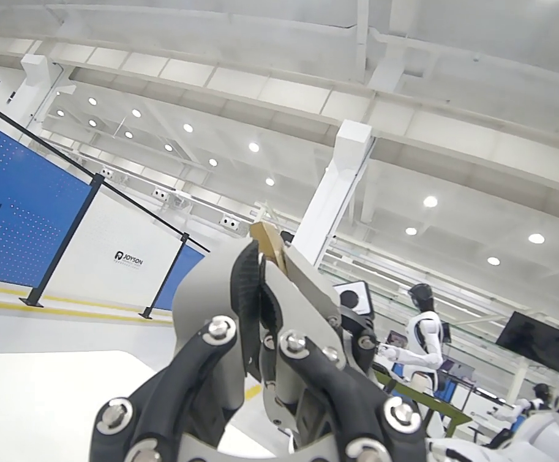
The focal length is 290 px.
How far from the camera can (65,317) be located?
2.165 m

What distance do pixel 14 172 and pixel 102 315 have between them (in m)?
1.470

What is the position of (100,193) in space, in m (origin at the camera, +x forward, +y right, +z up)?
(2.417, -1.499, 0.314)

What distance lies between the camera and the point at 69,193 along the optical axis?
217.9cm

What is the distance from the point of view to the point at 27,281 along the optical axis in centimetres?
206.1

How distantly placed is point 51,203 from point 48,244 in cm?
32.7

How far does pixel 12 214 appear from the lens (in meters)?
1.857

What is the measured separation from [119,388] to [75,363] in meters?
0.099

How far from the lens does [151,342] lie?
105.92 inches

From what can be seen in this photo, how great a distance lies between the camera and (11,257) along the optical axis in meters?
1.914

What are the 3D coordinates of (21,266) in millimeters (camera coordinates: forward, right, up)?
(1988, -1890, -243)

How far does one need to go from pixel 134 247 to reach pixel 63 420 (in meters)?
2.864

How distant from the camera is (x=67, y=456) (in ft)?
0.980

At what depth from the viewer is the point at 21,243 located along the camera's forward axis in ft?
6.400

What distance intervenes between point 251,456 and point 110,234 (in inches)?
104.89

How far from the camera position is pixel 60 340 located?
1.798m

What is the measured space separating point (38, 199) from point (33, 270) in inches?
21.99

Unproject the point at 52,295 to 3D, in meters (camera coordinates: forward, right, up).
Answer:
(2.280, -1.901, -0.527)
